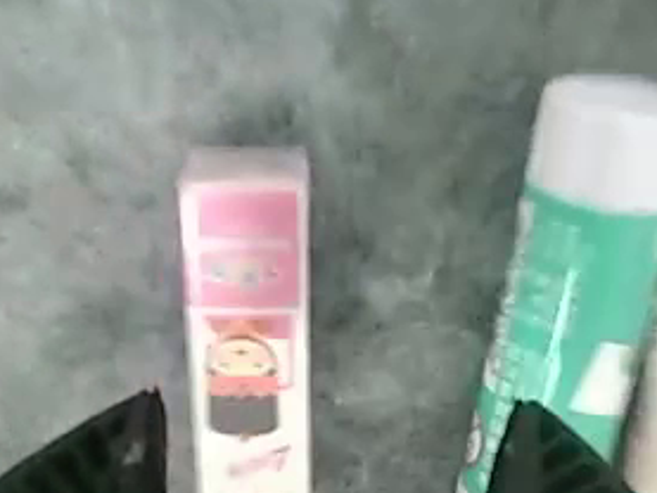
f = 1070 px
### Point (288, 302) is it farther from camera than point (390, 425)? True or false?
False

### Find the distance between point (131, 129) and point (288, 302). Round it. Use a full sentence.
The estimated distance from point (288, 302) to point (131, 129) is 3 centimeters.

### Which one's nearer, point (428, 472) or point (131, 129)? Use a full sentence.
The nearer to the camera, of point (428, 472) and point (131, 129), is point (131, 129).

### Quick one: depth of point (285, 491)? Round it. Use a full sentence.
In camera coordinates, point (285, 491) has a depth of 16 centimeters.

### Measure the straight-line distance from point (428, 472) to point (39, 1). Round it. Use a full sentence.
Measured point to point, point (428, 472) and point (39, 1) are 9 centimeters apart.

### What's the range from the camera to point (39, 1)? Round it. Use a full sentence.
As far as I can tell, point (39, 1) is 14 centimeters from the camera.

